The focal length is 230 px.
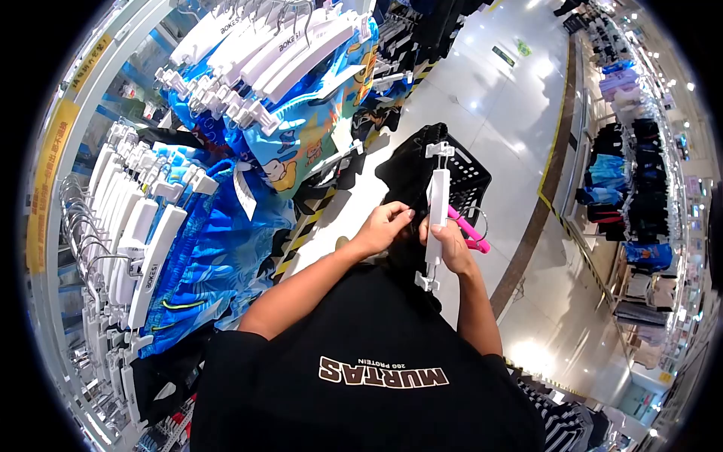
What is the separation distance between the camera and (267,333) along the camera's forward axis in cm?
30.8

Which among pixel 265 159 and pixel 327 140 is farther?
pixel 327 140

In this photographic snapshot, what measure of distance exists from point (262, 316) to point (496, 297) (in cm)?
195.2

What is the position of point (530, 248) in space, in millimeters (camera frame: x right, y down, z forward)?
(1457, 68, 1836)

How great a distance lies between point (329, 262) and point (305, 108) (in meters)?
0.25

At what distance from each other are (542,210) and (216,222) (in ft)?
8.32

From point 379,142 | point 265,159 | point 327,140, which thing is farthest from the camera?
point 379,142

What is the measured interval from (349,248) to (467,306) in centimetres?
24.3

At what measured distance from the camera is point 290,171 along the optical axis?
1.204ft

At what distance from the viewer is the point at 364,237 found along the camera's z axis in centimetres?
38.5

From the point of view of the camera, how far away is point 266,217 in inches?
17.26

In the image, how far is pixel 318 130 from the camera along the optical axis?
1.156ft

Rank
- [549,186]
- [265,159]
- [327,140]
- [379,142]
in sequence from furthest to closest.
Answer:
[549,186] → [379,142] → [327,140] → [265,159]

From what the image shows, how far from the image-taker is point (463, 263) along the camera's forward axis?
0.36 metres

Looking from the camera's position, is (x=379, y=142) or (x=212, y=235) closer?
(x=212, y=235)

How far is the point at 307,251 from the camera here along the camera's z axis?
150.9 cm

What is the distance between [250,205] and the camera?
11.87 inches

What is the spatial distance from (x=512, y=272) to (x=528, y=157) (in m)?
1.16

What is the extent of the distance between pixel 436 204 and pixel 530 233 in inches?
78.62

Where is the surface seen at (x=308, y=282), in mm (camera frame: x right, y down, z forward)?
(-112, 68, 368)

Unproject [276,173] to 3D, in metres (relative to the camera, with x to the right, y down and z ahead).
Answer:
(-0.155, -0.106, 0.324)

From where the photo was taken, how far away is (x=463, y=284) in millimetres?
402
